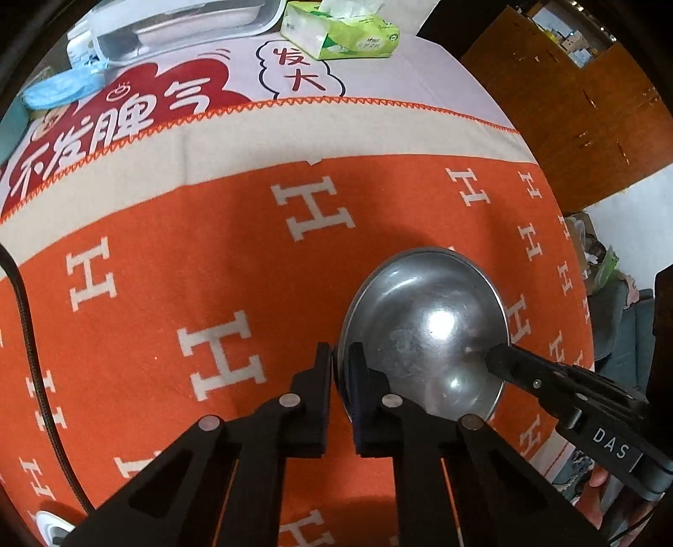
Give the depth of pixel column 189, row 224 relative to the camera. Use cm. Round it. Reply in plain English.
Roughly 15 centimeters.

Which is the more faraway one, pixel column 422, row 213 or pixel column 208, row 155? Reply in plain English.
Pixel column 422, row 213 is further.

Can you tell if pixel column 235, row 307 is more than 9 centimeters away from the camera? (Y/N)
Y.

How far into the scene is pixel column 284, row 124, counting from the camera in cm? Round it. Reply in plain English.
It's roughly 19 centimeters from the lens.

